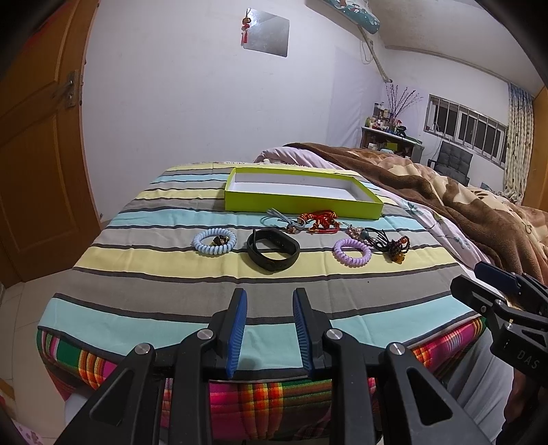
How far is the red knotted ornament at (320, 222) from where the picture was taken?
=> 0.316 meters.
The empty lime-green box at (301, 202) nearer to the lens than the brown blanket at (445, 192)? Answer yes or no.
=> Yes.
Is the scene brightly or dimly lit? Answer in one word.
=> Brightly
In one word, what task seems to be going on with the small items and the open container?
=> Tidying
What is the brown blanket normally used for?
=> It is normally used to keep someone warm, such as in bed.
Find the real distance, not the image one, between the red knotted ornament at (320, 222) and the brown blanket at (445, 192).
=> 0.791 meters.
